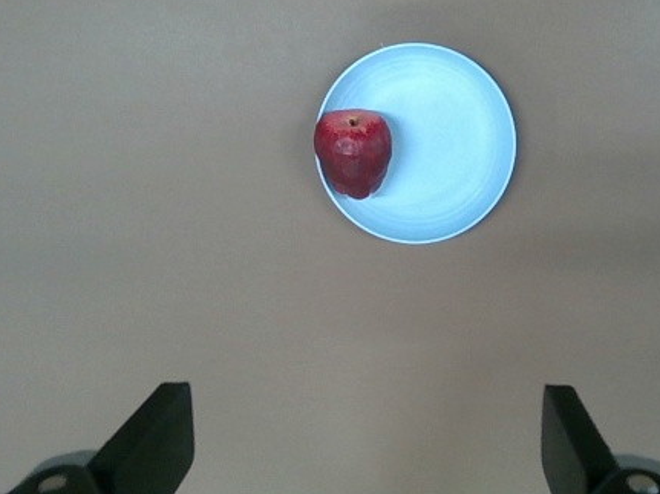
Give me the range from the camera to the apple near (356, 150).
0.548 meters
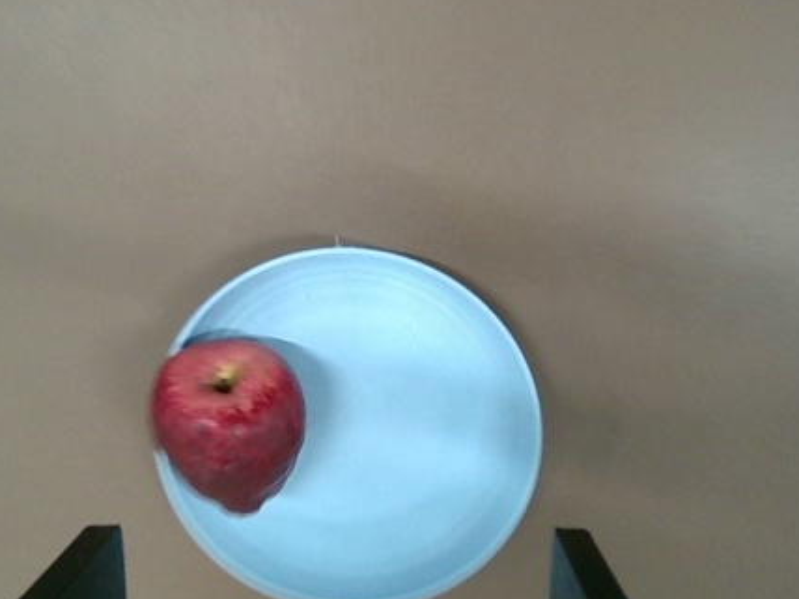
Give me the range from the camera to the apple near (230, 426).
0.328 meters
